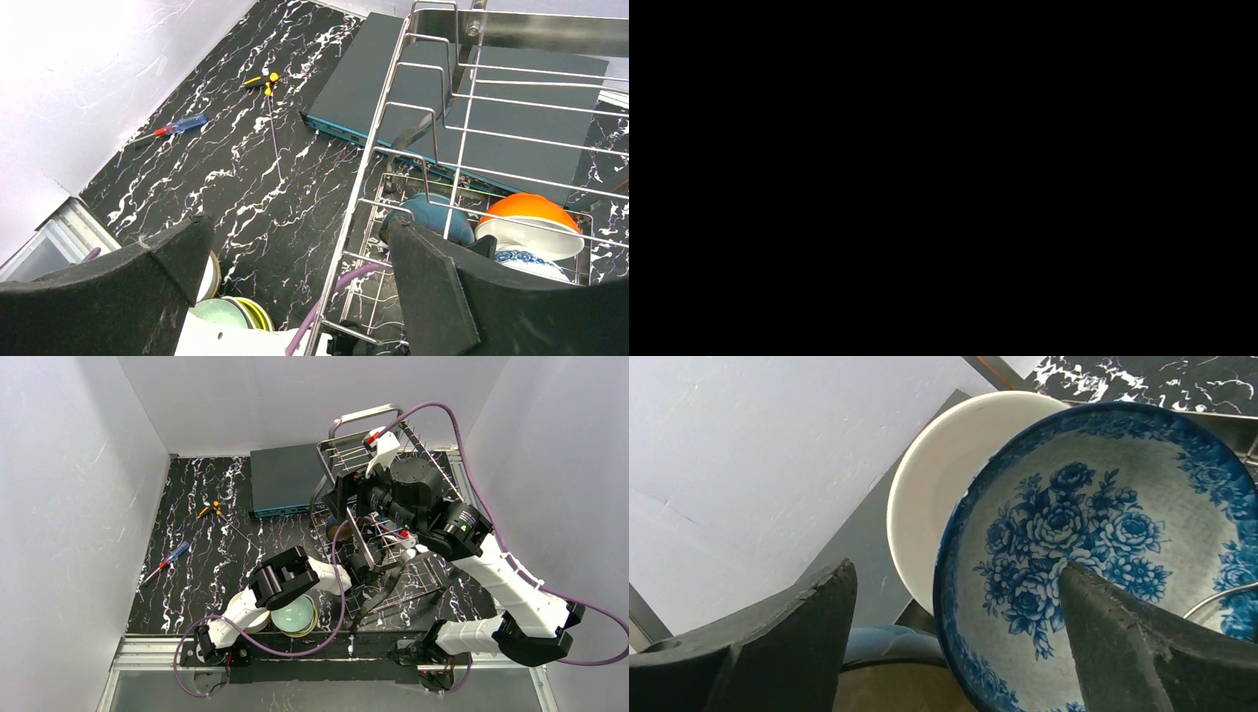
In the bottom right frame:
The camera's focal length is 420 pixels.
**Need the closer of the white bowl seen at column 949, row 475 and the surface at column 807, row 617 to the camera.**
It's the surface at column 807, row 617.

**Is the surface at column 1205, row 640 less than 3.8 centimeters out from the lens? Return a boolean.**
false

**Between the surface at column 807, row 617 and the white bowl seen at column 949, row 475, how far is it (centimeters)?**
It comes to 11.0 centimeters.

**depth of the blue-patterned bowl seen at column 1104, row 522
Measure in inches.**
Its depth is about 7.0 inches.

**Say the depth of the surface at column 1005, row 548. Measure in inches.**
It's about 6.9 inches away.

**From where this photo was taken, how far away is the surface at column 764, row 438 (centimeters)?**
Somewhere near 54.1 centimeters.

